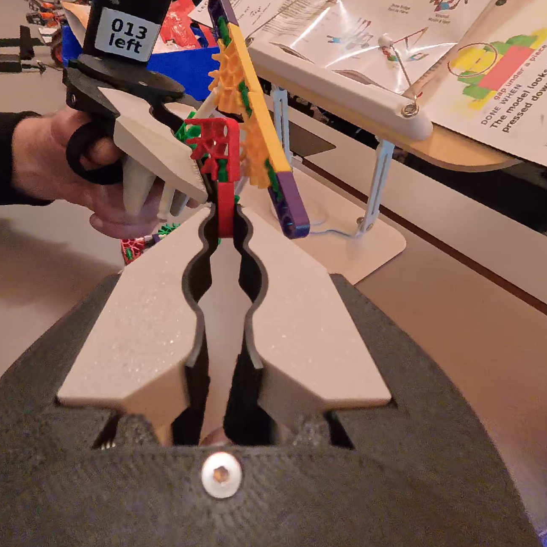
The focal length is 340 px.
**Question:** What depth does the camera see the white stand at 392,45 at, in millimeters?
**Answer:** about 268mm

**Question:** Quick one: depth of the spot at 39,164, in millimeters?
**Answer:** about 249mm

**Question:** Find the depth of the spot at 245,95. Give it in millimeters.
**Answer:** about 129mm

